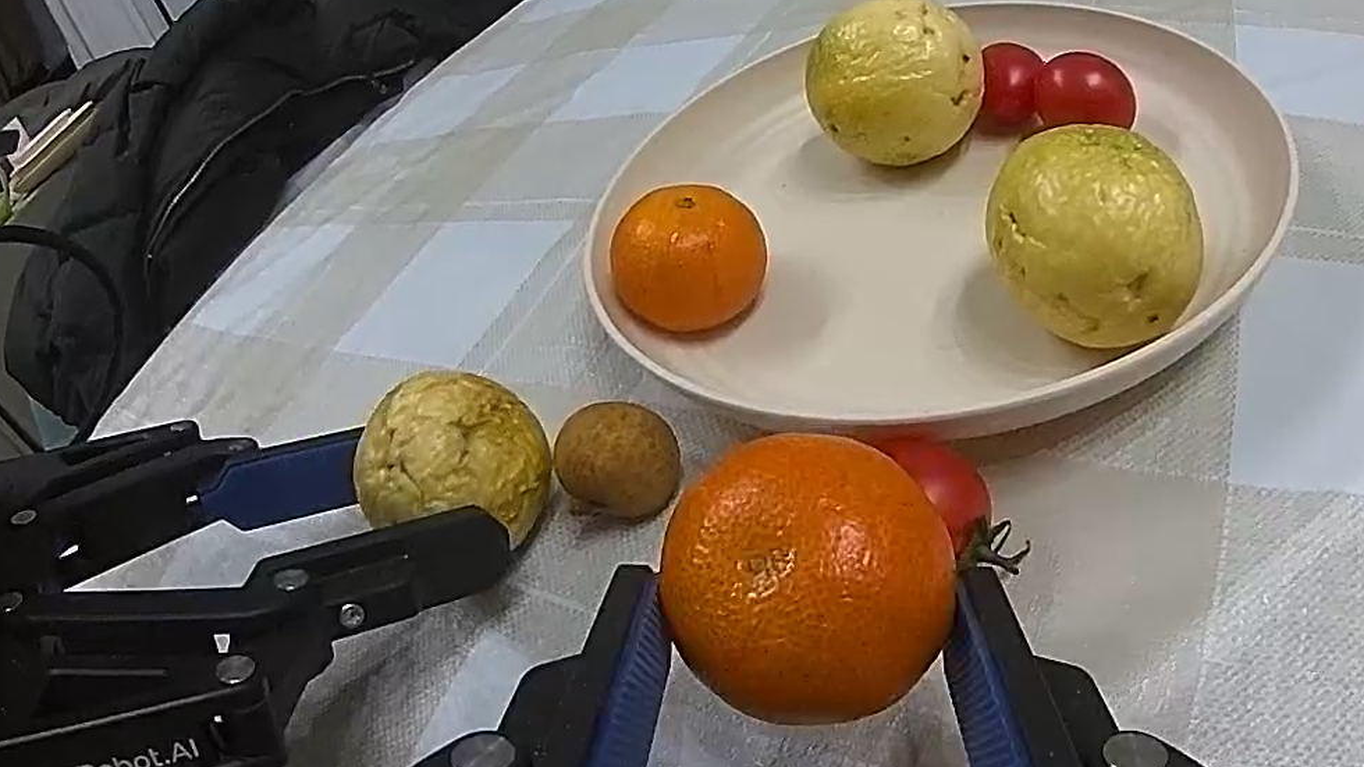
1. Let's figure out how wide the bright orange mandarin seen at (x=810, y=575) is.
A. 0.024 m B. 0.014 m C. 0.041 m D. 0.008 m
C
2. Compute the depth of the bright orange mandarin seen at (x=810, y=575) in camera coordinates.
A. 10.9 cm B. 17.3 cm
A
